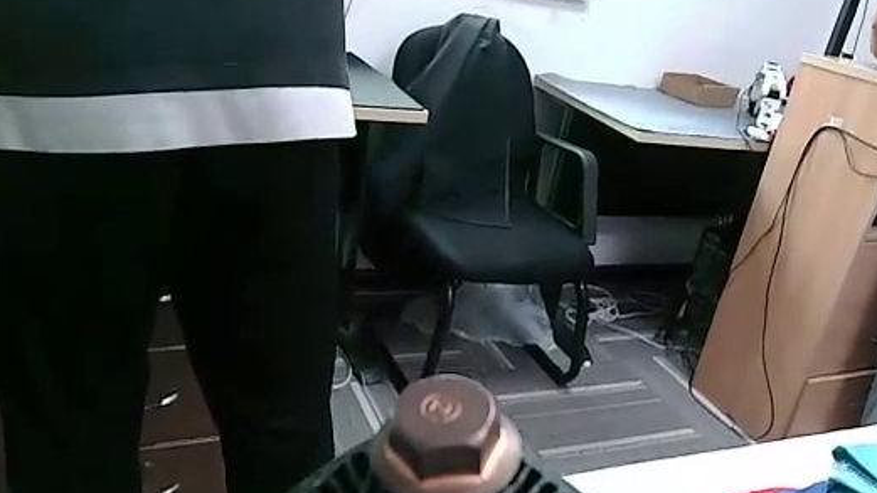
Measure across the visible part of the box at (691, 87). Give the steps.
Physical size ≈ 21.2 cm
Opposite edges: (662, 77), (736, 102)
Size in pixels = √((736 - 662)² + (102 - 77)²) = 78 px
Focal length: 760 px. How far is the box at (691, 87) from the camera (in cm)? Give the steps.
Depth = focal length × physical size / size in pixels = 760 × 21.2 / 78 = 206.6 cm
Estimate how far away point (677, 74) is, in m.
2.145
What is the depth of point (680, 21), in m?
2.089
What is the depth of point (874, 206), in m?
1.560
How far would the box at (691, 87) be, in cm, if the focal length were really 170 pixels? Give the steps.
Depth = focal length × physical size / size in pixels = 170 × 21.2 / 78 = 46.2 cm
